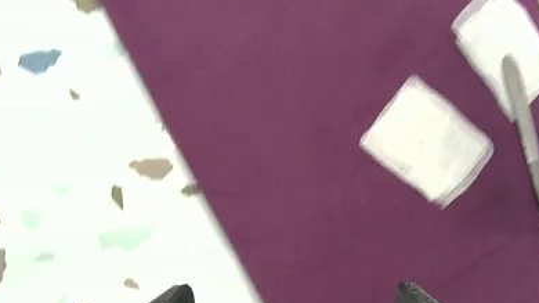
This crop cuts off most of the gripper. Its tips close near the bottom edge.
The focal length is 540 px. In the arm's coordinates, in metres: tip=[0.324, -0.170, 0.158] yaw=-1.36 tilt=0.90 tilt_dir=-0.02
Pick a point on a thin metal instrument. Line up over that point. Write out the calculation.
Thin metal instrument: at (514, 87)
Going straight down, the gripper lands at: (232, 255)
Error right in the picture ≈ 0.170 m
Error up in the picture ≈ 0.101 m
Picture right, in the arm's axes = (cos(yaw), sin(yaw)) = (cos(-1.36), sin(-1.36)) = (0.209, -0.978)
Picture up, in the arm's axes = (-sin(yaw), cos(yaw)) = (0.978, 0.209)
Move = error right × picture right + error up × picture up = 0.170 × (0.209, -0.978) + 0.101 × (0.978, 0.209) = (0.134, -0.145) m
Goal = tip + move = (0.324, -0.170) + (0.134, -0.145) = (0.458, -0.315) m
Length of the move = √(0.134² + (-0.145)²) = 0.197 m
Lined up already (within 0.02 m)? 0.197 ≥ 0.02, so no
